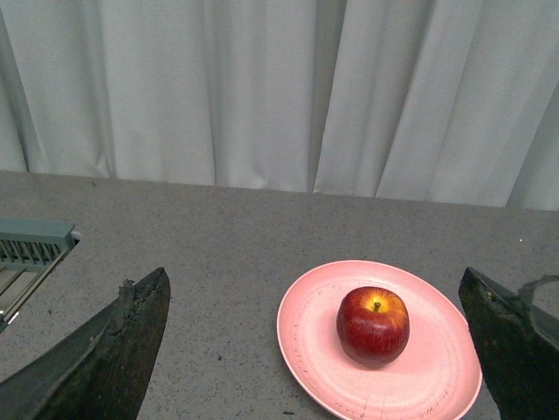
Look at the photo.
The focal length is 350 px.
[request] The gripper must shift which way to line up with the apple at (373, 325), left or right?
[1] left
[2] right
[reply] 2
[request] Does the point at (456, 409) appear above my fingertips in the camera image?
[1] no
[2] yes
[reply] 1
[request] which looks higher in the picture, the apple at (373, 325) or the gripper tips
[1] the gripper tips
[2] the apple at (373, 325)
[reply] 1
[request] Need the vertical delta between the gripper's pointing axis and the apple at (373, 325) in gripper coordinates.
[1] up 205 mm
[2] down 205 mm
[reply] 2
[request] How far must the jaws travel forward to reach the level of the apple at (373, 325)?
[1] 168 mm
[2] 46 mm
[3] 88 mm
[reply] 1
